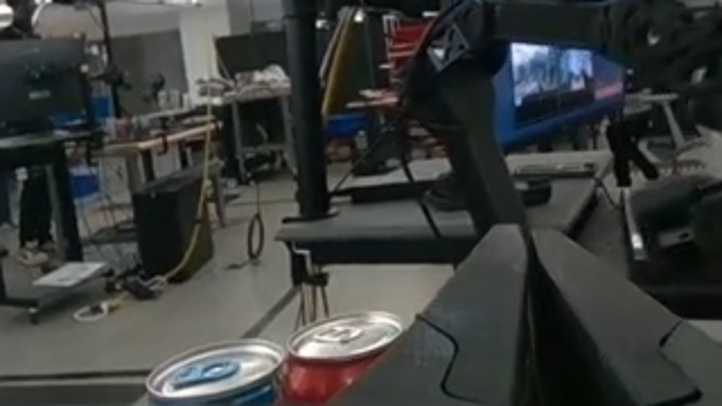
Give me the range from the camera to the surface at (222, 398).
Roughly 0.28 m.
I'm trying to figure out if the surface at (280, 127) or the surface at (553, 53) is closer to the camera. Which?
The surface at (553, 53).
Depth estimate for the surface at (30, 389), please.
Roughly 3.18 m.
Find the depth of the surface at (201, 237).
Roughly 4.66 m.
Identify the one closer to the camera: the surface at (542, 217) or the surface at (380, 204).
The surface at (542, 217).
Could you tell me how far apart the surface at (542, 217) and the surface at (380, 204) really are?
Roughly 0.30 m.
Give me the direct distance from the surface at (30, 389) to the surface at (553, 53).
Roughly 2.76 m.
How far does the surface at (280, 127) sit from the surface at (201, 237)?
Roughly 1.47 m.
